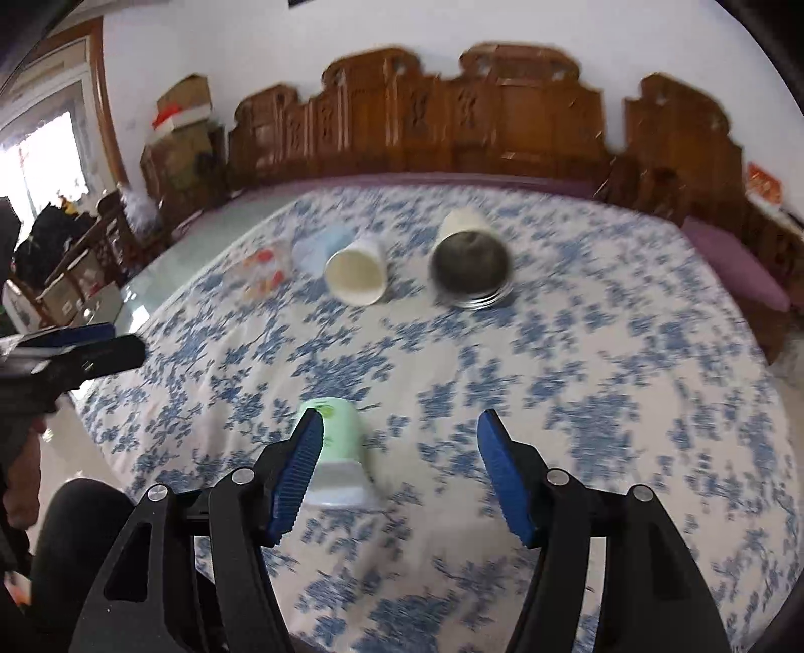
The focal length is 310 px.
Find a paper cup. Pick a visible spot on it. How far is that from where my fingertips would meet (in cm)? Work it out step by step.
Where the fingertips would meet: at (402, 423), depth ≈ 12.9 cm
Paper cup: at (356, 273), depth ≈ 34.1 cm
Ahead = object depth − fingertip depth = 34.1 − 12.9 = 21.2 cm
Right of the fingertips ≈ -5.1 cm
Down from the fingertips ≈ -11.0 cm
Straight-line distance = √(ahead² + right² + down²) = √(21.2² + (-5.1)² + (-11.0)²) = 24.4 cm
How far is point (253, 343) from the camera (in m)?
0.333
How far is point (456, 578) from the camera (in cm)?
14.6
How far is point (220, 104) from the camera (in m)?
1.382
